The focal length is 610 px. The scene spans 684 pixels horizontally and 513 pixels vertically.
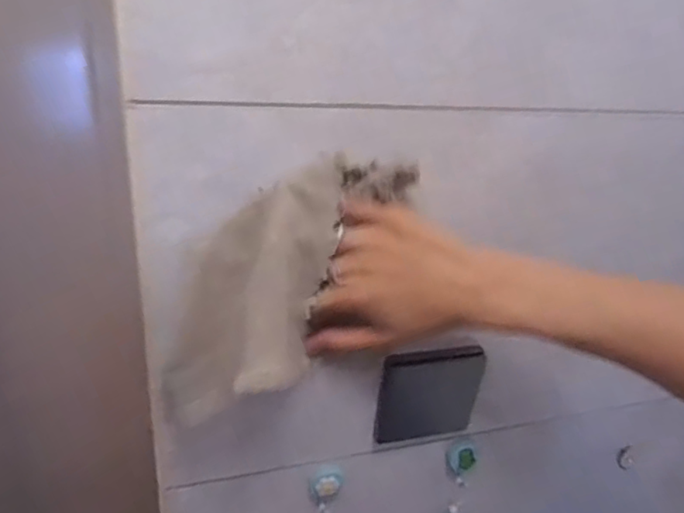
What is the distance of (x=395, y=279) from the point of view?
0.392 meters

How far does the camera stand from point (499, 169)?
41.5 centimetres

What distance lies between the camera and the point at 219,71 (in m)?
0.342

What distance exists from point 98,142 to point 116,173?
0.063 feet

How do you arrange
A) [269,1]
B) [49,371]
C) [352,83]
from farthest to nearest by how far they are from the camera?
1. [49,371]
2. [352,83]
3. [269,1]

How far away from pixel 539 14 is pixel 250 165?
20.2 cm

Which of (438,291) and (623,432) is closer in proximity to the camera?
(438,291)

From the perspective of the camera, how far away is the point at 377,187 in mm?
384

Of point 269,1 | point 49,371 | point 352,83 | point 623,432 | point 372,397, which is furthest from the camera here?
point 623,432

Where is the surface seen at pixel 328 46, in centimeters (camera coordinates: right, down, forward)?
(-0.8, -12.0, 35.1)

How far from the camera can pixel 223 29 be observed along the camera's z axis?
1.089ft

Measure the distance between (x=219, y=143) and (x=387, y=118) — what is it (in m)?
0.103

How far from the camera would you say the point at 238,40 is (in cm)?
33.7

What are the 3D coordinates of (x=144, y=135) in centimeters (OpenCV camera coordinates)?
(-10.9, -6.7, 34.6)

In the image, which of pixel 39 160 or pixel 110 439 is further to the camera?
pixel 110 439

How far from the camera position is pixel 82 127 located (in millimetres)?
334

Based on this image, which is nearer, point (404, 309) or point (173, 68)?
point (173, 68)

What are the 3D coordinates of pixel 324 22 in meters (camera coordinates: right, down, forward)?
(-0.010, -0.131, 0.344)

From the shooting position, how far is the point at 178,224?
0.371m

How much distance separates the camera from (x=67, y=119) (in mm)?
330

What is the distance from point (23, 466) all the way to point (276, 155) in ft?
0.912

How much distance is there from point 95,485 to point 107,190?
0.225 m

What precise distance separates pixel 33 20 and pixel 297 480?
1.264 feet
